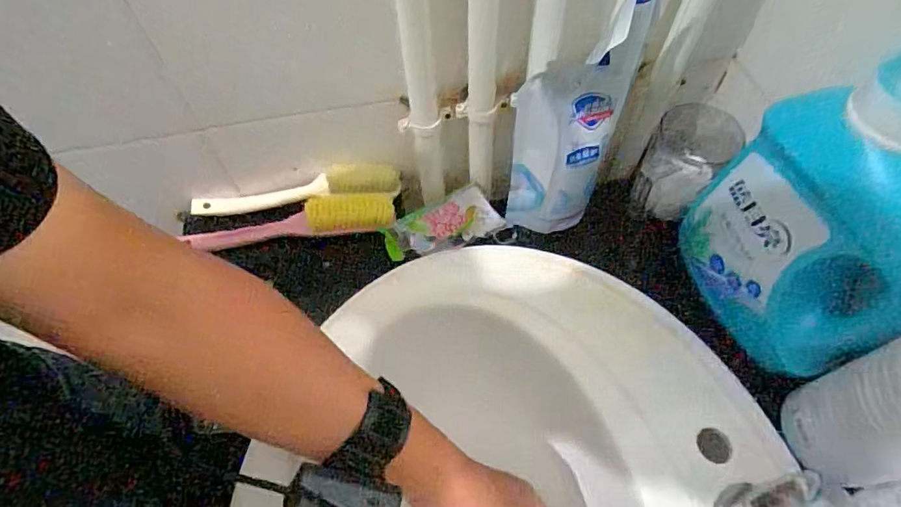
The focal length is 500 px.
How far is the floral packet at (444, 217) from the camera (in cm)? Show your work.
Endpoints: (387, 253), (490, 204)
Physical span ≈ 11.6 cm
Apparent span = √((490 - 387)² + (253 - 204)²) = 114 px
Depth = focal length · physical span / apparent span = 500 · 11.6 / 114 = 50.9 cm
